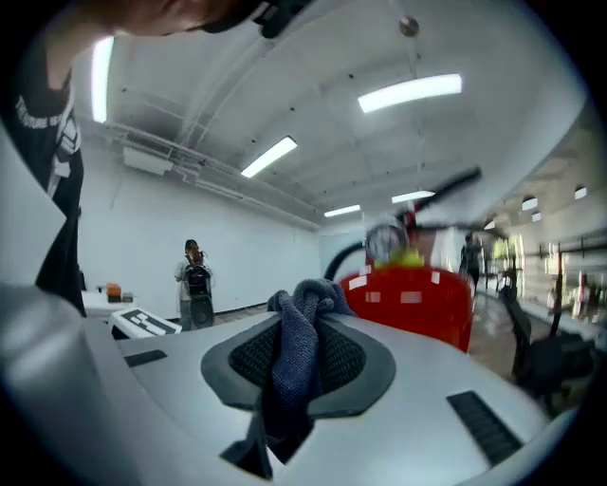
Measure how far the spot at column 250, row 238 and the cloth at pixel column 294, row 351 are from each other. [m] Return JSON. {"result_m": 4.07}
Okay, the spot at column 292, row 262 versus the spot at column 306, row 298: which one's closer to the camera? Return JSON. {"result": "spot at column 306, row 298"}
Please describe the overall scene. The view is a wide-angle image of a large indoor room with white walls and a high ceiling fitted with bright linear lights. In the foreground, dark gripper jaws hold a piece of fabric, with a red cylinder bearing a gauge just behind it. Some people are present, including one standing near the far wall and another close to the camera on the left.
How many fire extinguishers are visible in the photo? There is one fire extinguisher visible.
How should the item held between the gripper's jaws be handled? Pinch the soft fabric firmly and lift gently.
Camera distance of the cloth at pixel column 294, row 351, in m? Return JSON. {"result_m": 0.08}
